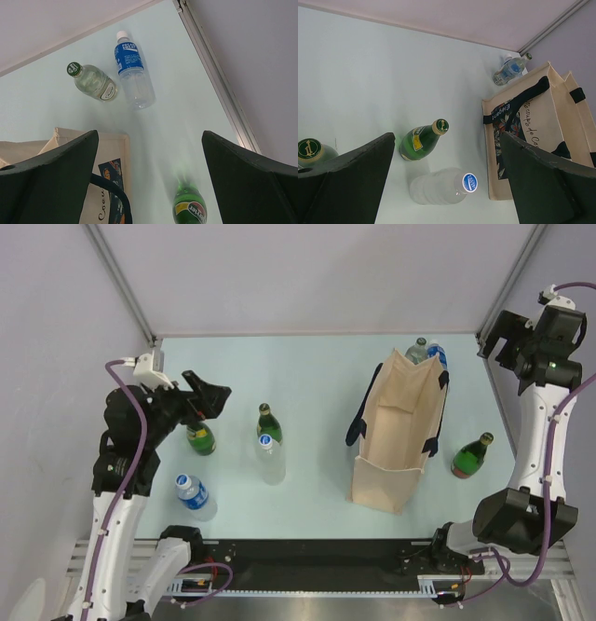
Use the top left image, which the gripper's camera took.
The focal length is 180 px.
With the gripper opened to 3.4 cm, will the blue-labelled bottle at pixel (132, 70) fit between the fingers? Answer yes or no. no
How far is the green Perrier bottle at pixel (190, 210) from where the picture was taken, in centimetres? 30.5 cm
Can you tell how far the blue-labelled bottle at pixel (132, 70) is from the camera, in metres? 0.436 m
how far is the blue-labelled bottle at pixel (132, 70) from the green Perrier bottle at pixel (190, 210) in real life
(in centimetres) 31.7 cm
